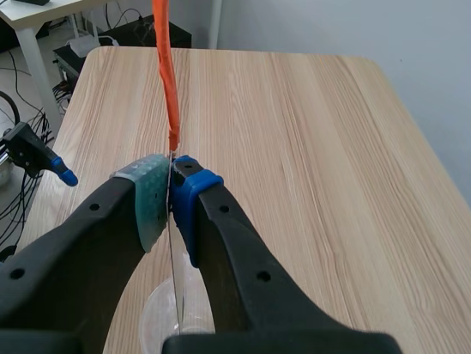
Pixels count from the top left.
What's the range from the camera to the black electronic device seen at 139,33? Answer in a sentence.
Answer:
The image puts the black electronic device seen at 139,33 at a depth of 122.7 centimeters.
